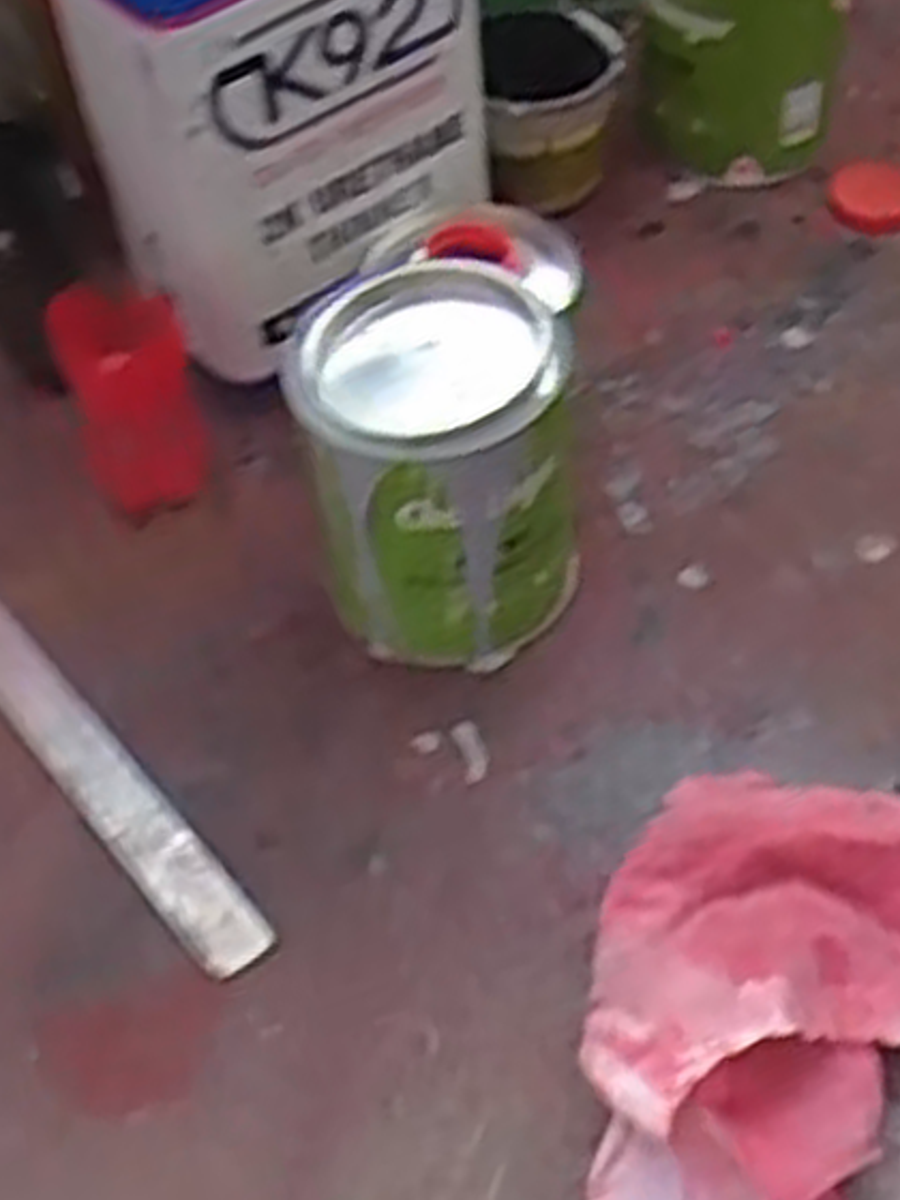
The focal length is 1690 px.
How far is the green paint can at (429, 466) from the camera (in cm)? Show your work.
Opposite edges: (434, 260), (434, 669)
Real size ≈ 16.9 cm
Apparent size = 669 − 260 = 409 px
Depth = focal length × real size ÷ apparent size = 1690 × 16.9 ÷ 409 = 69.8 cm
